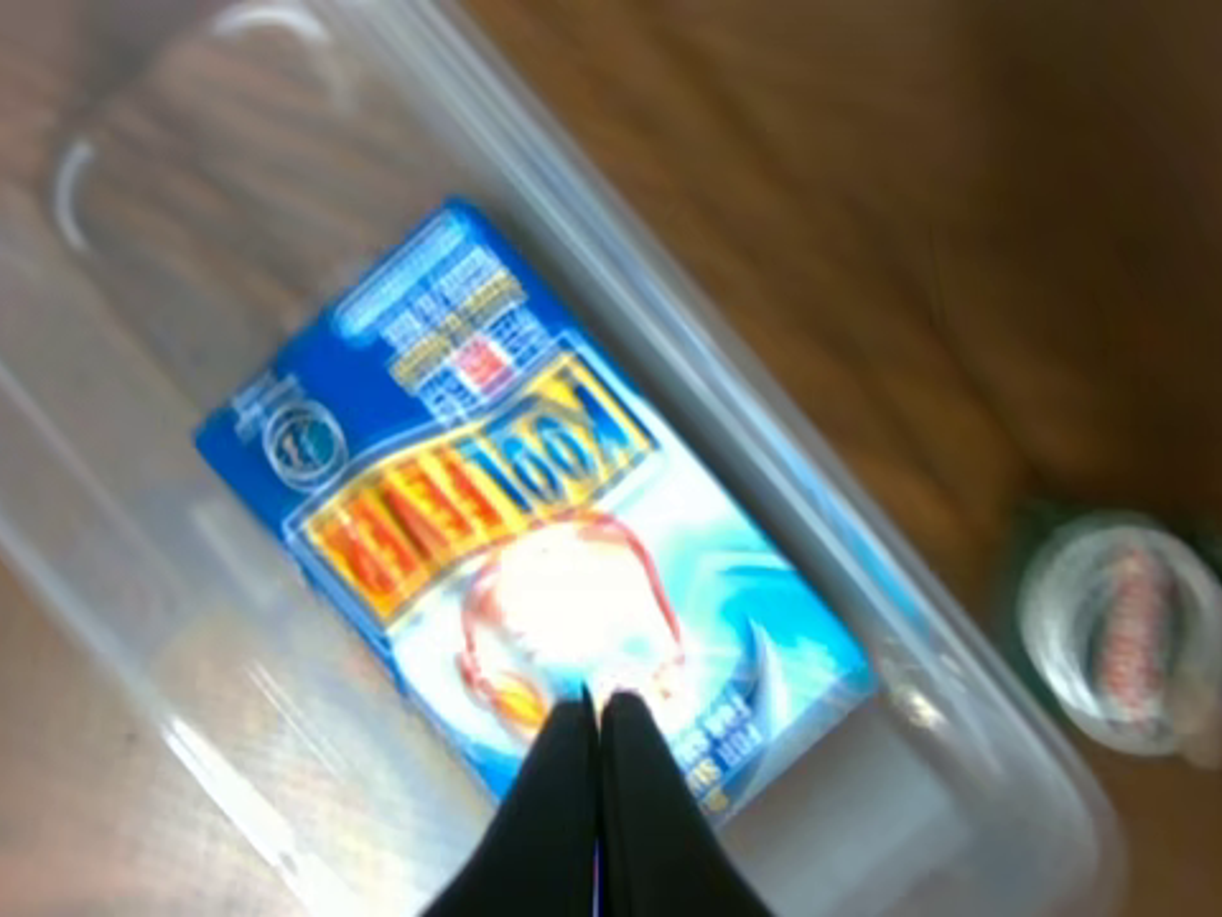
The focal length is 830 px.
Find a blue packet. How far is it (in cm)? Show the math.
Location: (492, 505)
Edge pixels: (322, 314), (747, 798)
Apparent size = √((747 − 322)² + (798 − 314)²) = 644 px
Physical size ≈ 17.6 cm
Distance = focal length × physical size ÷ apparent size = 830 × 17.6 ÷ 644 = 22.7 cm
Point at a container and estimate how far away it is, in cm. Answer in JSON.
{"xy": [103, 177], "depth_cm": 25.1}
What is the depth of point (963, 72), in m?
0.251
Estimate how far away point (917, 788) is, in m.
0.259
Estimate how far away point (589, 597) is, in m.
0.224
